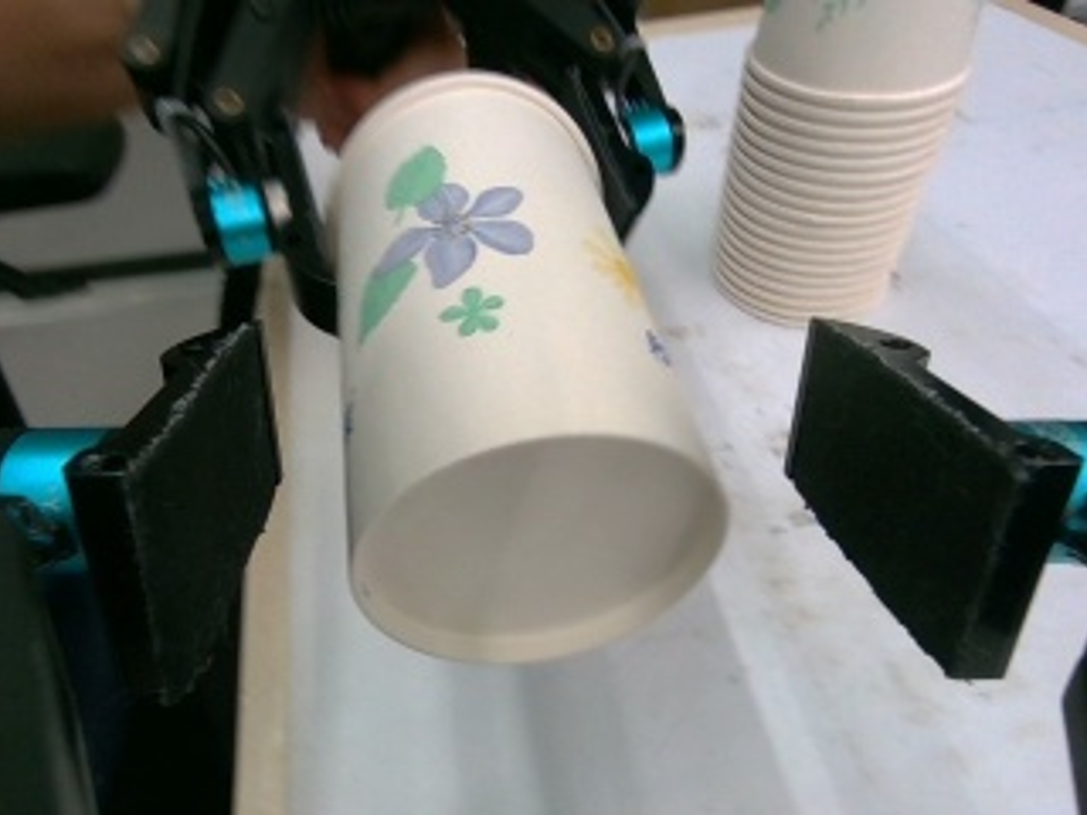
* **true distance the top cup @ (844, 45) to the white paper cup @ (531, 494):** 8.2 in.
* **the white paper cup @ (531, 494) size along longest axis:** 3.9 in.
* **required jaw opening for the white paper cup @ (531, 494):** 1.8 in.
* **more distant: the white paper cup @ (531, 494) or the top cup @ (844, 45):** The top cup.
